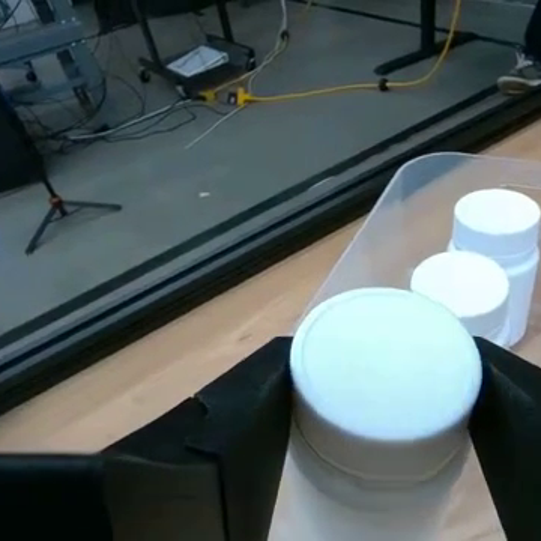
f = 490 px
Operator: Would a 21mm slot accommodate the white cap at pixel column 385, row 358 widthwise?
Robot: nope
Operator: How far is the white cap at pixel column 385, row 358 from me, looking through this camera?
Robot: about 95mm
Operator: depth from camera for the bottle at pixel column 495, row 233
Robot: about 208mm
